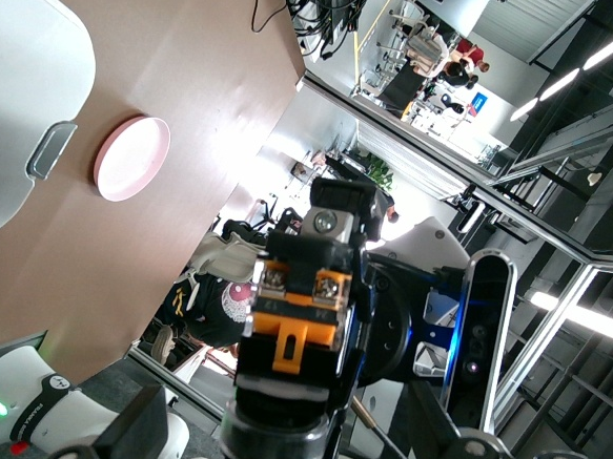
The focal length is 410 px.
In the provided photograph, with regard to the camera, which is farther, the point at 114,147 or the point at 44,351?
the point at 44,351

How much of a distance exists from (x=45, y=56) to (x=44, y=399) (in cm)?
71.4

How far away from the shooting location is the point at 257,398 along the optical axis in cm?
22.5

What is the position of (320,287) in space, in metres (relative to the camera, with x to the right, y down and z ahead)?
(0.007, 0.031, 0.221)

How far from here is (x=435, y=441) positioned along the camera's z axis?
0.113 metres

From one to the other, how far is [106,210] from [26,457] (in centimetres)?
64.6

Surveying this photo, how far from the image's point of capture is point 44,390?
2.642ft

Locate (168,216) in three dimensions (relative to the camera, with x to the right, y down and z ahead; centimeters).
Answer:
(-39.5, -3.6, 117.9)

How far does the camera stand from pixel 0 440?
785 mm

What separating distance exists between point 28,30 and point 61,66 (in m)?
0.043

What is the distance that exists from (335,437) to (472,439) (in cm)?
16.2

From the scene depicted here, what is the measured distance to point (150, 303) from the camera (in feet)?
4.826

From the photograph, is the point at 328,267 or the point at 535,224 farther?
the point at 535,224

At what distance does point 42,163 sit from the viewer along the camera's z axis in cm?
40.9

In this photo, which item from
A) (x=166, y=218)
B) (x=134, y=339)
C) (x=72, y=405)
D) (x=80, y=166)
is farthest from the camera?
(x=134, y=339)

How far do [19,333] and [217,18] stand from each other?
763 millimetres

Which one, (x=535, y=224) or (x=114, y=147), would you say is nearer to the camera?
(x=114, y=147)

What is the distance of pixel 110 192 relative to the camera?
0.827m

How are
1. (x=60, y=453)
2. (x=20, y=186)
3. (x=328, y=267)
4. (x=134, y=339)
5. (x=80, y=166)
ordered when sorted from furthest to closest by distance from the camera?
(x=134, y=339), (x=80, y=166), (x=20, y=186), (x=328, y=267), (x=60, y=453)

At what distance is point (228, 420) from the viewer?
225 millimetres

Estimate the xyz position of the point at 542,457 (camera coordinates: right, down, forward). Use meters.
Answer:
(0.058, 0.056, 0.096)

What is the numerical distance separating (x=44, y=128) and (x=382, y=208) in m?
0.333

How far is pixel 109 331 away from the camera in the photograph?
50.20 inches
